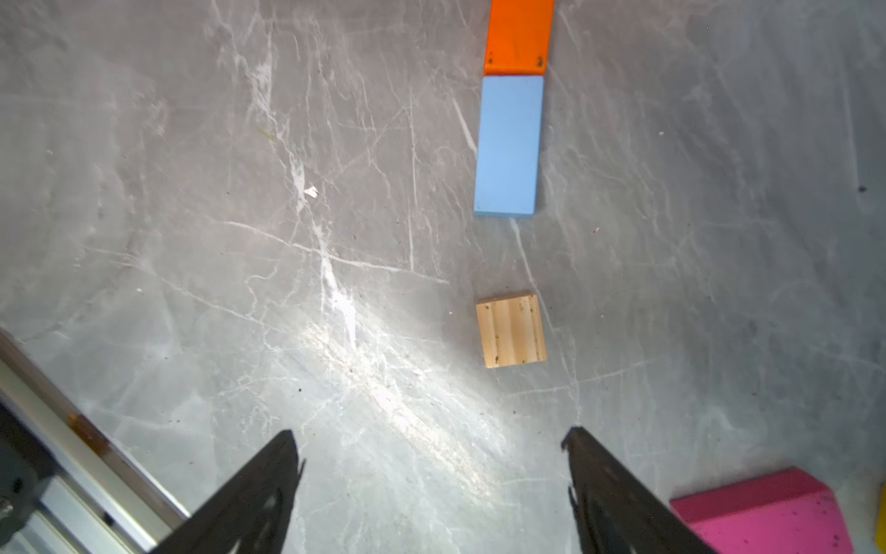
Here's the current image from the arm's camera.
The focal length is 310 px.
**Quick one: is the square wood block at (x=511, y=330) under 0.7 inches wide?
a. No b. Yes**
a.

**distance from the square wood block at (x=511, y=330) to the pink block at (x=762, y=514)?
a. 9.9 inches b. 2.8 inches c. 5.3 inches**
c.

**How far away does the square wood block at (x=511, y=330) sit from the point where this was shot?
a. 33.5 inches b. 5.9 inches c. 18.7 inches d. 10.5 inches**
b.

